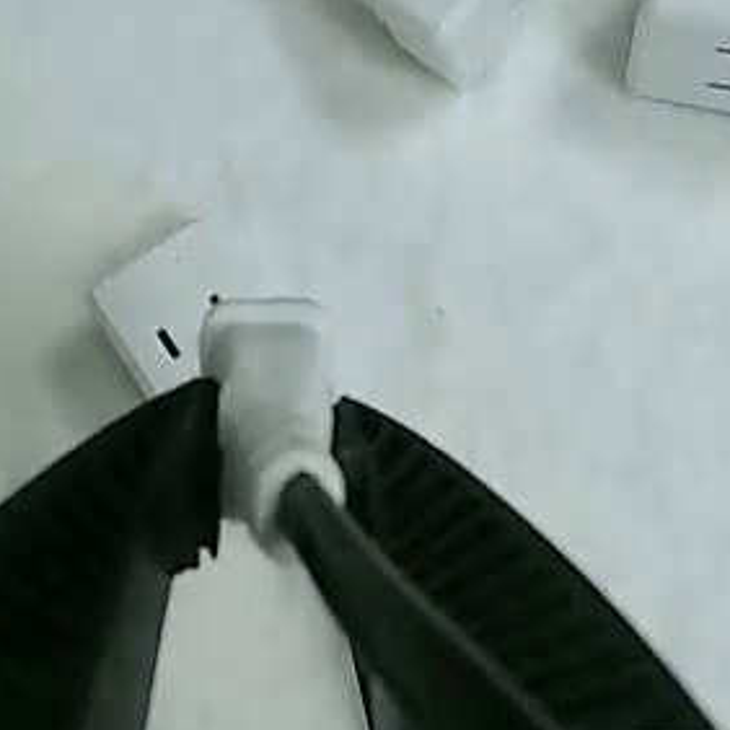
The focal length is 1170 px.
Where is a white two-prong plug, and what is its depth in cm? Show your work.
Pixel: (262, 387)
Opposite edges: (222, 426), (332, 413)
Size in pixels = √((332 − 222)² + (426 − 413)²) = 111 px
Physical size ≈ 1.2 cm
Depth = focal length × physical size ÷ size in pixels = 1170 × 1.2 ÷ 111 = 12.6 cm
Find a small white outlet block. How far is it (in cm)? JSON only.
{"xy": [151, 314], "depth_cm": 22.4}
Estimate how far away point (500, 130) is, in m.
0.256
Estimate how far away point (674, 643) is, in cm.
21.5
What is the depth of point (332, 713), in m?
0.215
